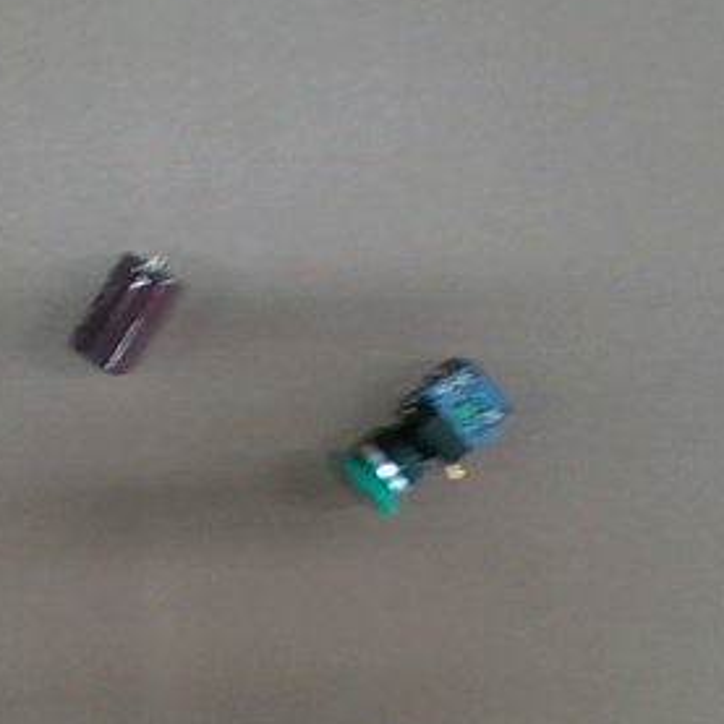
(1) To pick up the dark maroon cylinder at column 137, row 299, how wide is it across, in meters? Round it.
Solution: 0.03m.
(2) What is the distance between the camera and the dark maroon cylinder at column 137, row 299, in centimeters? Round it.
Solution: 46cm.
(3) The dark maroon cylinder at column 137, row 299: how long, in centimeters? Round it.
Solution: 6cm.
